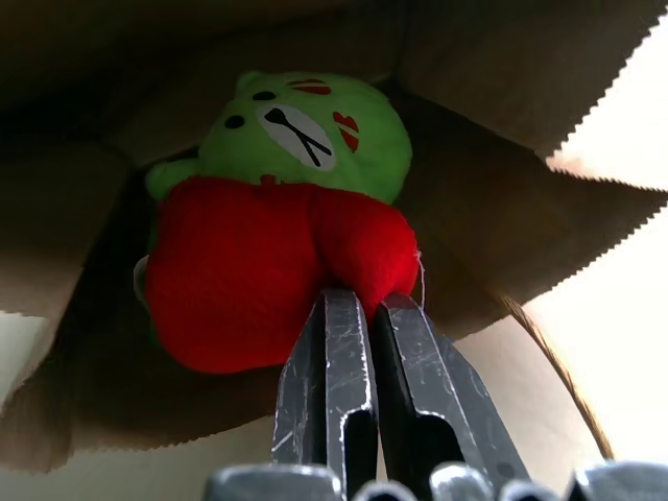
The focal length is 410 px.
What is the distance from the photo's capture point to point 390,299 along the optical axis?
83 mm

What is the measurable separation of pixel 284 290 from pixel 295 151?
59mm

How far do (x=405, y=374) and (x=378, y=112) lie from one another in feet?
0.40

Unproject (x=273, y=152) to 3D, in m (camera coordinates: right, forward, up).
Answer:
(-0.018, 0.136, 0.032)

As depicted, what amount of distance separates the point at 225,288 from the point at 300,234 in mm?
22

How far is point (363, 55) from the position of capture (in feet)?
0.67

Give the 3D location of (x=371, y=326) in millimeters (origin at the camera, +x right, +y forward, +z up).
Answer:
(8, 82, -15)

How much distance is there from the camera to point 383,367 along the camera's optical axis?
0.07 meters

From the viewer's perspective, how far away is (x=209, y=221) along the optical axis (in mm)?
105

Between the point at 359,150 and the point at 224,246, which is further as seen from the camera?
the point at 359,150

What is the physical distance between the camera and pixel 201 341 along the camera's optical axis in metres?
0.10

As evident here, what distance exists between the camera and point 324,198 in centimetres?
10.5

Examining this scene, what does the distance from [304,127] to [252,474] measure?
115mm

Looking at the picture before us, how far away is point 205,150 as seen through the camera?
0.15 meters

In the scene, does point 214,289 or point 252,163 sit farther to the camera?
point 252,163

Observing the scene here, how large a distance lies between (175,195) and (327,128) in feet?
0.19

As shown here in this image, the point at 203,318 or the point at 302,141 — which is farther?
the point at 302,141

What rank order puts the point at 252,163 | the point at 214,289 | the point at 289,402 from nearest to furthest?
1. the point at 289,402
2. the point at 214,289
3. the point at 252,163

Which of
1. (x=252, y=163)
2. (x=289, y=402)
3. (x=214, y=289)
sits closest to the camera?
(x=289, y=402)

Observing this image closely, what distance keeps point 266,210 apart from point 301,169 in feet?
0.12

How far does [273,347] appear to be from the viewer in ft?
0.34

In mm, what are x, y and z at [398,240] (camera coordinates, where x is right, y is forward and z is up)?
(15, 91, 2)

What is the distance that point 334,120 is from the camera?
0.489ft
